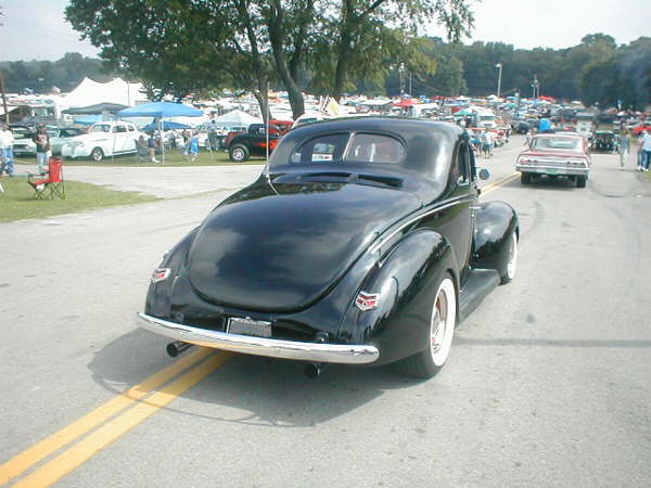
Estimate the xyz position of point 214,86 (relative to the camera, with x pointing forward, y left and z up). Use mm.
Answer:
(41094, 7443, 10565)

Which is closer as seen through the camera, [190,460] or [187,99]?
[190,460]

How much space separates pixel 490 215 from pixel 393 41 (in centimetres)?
3069

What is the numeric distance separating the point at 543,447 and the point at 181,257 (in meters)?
2.56

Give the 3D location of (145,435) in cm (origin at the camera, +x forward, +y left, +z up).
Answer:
(330, 97, -103)

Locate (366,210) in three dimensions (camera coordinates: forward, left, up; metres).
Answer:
(4.20, -0.28, 0.23)

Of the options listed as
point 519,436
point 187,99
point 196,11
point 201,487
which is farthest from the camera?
point 187,99

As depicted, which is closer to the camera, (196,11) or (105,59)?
(196,11)

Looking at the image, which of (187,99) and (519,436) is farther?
(187,99)

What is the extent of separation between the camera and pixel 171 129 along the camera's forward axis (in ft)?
127

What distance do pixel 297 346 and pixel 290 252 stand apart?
27.2 inches

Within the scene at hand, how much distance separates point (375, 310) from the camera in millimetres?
3588

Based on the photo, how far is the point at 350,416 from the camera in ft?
11.8

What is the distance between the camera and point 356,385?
4027 millimetres

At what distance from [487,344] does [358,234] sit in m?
1.73

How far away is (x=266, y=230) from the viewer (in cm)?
406

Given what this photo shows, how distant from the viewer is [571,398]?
12.9 feet

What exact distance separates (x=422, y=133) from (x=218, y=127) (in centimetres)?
4384

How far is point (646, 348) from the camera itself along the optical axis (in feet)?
16.3

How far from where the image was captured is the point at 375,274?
3.75m

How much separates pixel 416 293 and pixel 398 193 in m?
1.02

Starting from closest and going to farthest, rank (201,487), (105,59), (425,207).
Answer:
(201,487) < (425,207) < (105,59)

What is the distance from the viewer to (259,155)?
29.5 meters
